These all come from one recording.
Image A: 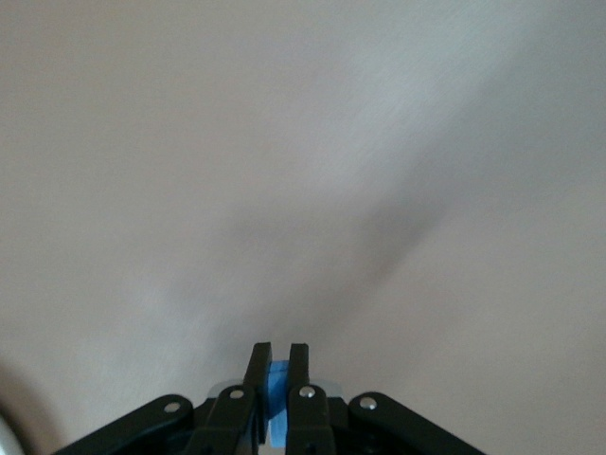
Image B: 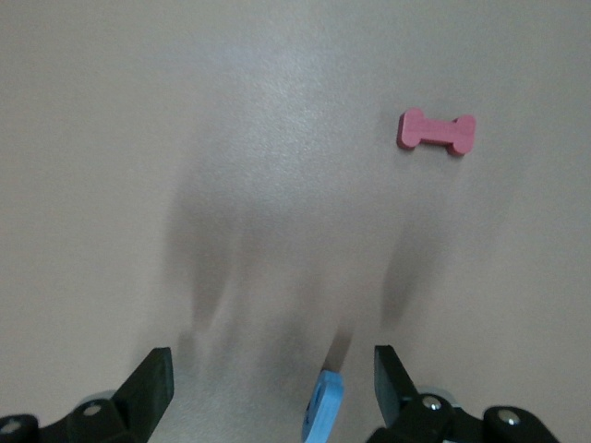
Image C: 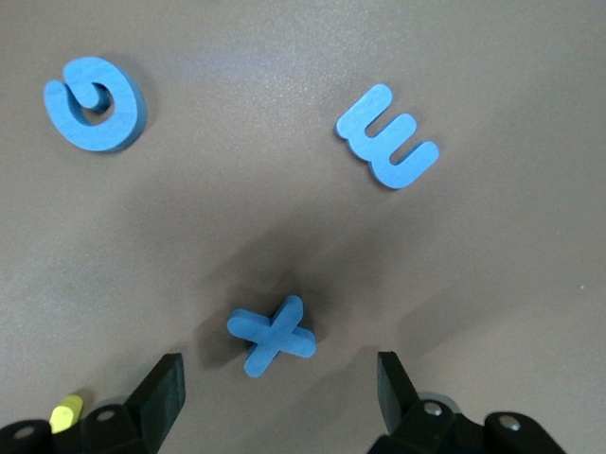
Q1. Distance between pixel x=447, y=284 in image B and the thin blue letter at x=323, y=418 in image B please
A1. 0.084 m

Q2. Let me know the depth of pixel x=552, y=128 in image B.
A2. 0.168 m

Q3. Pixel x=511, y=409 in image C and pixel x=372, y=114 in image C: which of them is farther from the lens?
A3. pixel x=511, y=409 in image C

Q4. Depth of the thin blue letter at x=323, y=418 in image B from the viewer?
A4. 0.153 m

